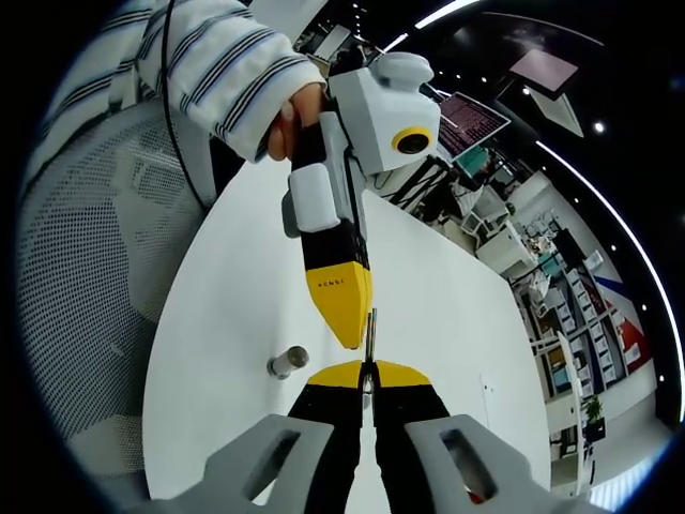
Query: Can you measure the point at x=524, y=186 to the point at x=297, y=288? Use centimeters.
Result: It comes to 637.4 cm.
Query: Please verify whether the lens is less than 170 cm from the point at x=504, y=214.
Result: no
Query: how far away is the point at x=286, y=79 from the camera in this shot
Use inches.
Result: Close to 4.4 in.
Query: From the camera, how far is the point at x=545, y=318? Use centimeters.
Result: Roughly 326.3 cm from the viewpoint.
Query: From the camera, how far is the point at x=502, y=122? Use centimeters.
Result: The camera is 44.9 cm from the point at x=502, y=122.
